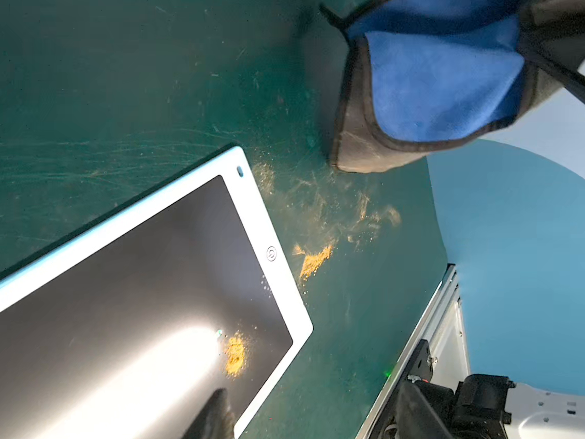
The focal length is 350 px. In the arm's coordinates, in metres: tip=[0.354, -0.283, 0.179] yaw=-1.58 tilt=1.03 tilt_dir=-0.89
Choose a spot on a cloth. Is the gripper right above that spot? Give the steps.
Cloth: pixel (431, 72)
Where the gripper would land: (85, 305)
Gap right in the image ≈ 0.199 m
Gap up in the image ≈ 0.158 m
Image right, in the arm's axes = (cos(yaw), sin(yaw)) = (cos(-1.58), sin(-1.58)) = (-0.009, -1.000)
Image up, in the arm's axes = (-sin(yaw), cos(yaw)) = (1.000, -0.009)
Move = gap right * image right + gap up * image up = 0.199 * (-0.009, -1.000) + 0.158 * (1.000, -0.009) = (0.156, -0.200) m
New position = tip + move = (0.354, -0.283) + (0.156, -0.200) = (0.510, -0.483) m
Distance to move = sqrt(0.156^2 + (-0.200)^2) = 0.254 m
Lined up (within 0.02 m)? 0.254 >= 0.02, so no
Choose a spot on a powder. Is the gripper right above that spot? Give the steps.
Powder: pixel (234, 355)
Where the gripper would land: (85, 305)
Gap right in the image ≈ 0.107 m
Gap up in the image ≈ -0.053 m
Image right, in the arm's axes = (cos(yaw), sin(yaw)) = (cos(-1.58), sin(-1.58)) = (-0.009, -1.000)
Image up, in the arm's axes = (-sin(yaw), cos(yaw)) = (1.000, -0.009)
Move = gap right * image right + gap up * image up = 0.107 * (-0.009, -1.000) + (-0.053) * (1.000, -0.009) = (-0.054, -0.107) m
New position = tip + move = (0.354, -0.283) + (-0.054, -0.107) = (0.300, -0.390) m
Distance to move = sqrt((-0.054)^2 + (-0.107)^2) = 0.120 m
Lined up (within 0.02 m)? 0.120 >= 0.02, so no
